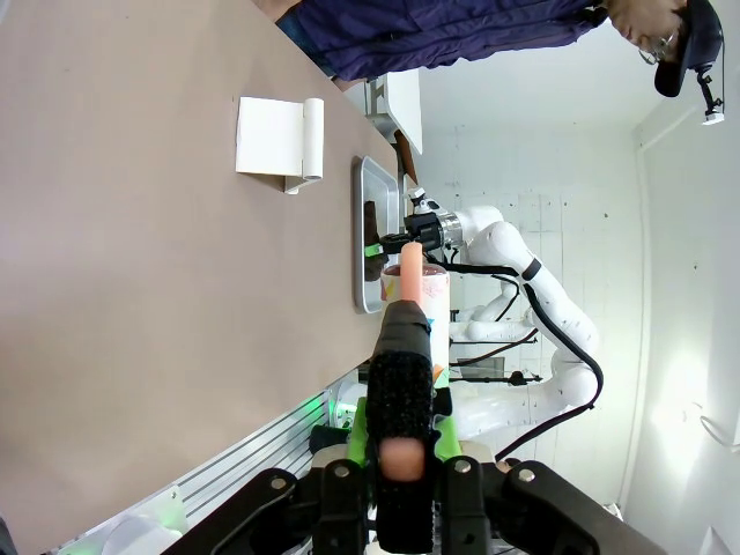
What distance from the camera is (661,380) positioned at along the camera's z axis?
291.6cm

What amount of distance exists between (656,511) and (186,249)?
13.141ft

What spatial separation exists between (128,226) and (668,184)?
3606mm

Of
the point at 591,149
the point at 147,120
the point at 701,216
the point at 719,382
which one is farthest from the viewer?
the point at 591,149

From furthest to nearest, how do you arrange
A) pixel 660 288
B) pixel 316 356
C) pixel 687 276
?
pixel 660 288, pixel 687 276, pixel 316 356

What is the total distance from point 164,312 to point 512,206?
377.7 cm

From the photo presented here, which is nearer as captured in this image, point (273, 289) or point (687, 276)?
point (273, 289)

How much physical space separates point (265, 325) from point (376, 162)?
670 millimetres

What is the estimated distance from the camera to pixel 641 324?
3289 mm

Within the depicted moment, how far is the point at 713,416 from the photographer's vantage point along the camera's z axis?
6.678 feet

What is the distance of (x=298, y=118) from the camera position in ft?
1.70

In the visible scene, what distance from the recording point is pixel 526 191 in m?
3.68

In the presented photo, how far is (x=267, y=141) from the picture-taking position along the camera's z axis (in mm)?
504

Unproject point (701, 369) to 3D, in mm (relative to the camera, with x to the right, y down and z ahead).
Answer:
(2347, 609, 2276)

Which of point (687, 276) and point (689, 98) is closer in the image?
point (689, 98)

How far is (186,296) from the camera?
40.8 cm

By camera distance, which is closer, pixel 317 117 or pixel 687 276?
pixel 317 117

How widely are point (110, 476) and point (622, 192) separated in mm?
4083

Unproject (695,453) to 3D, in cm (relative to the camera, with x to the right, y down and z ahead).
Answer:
(235.2, 123.2, 220.0)

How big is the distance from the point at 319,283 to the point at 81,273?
47.7 centimetres

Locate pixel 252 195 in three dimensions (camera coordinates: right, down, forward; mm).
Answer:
(-155, -115, 530)

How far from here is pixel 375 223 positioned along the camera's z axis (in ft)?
3.31

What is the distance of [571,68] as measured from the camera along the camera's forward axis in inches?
98.02
